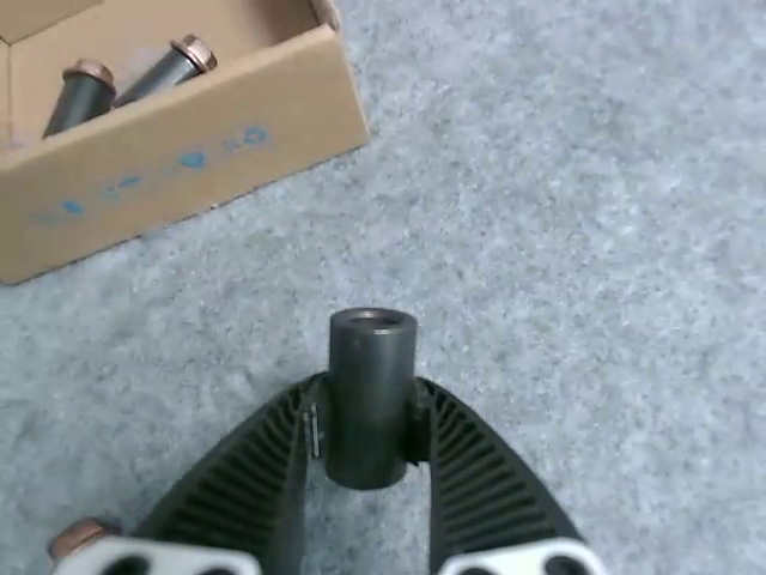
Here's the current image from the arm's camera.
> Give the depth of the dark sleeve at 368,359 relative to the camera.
10.7 cm.
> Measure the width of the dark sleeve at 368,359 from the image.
1.7 cm.
